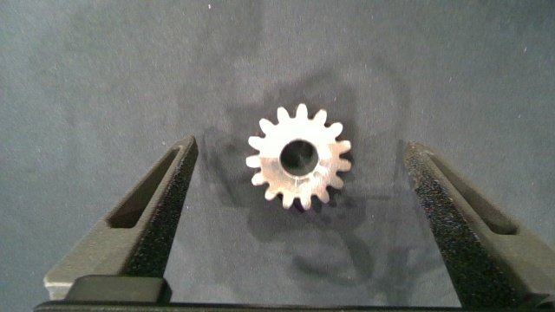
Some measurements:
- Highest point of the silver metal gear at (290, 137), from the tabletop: 26mm
